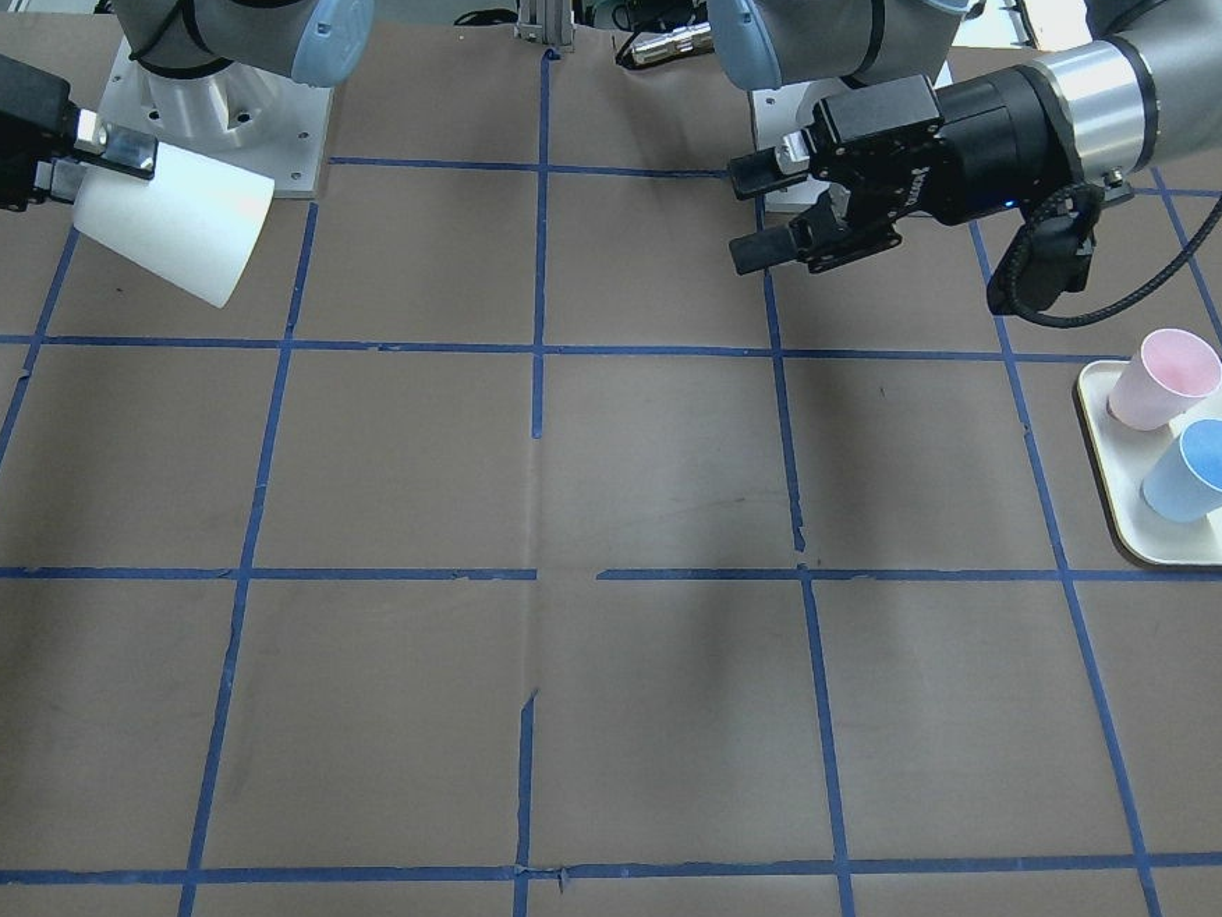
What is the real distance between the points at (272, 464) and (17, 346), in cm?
29.2
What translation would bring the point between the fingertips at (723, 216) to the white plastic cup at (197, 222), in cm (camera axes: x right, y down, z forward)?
-28.1, 0.9, -3.0
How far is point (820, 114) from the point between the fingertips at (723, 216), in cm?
8.8
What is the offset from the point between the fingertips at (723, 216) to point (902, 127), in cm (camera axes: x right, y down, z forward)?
8.0, -2.9, -6.6
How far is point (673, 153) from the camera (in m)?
1.102
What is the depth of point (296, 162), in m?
1.064
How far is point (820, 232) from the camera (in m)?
0.567
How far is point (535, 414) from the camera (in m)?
0.934
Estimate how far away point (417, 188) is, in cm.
106.4
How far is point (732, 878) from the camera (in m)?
0.738
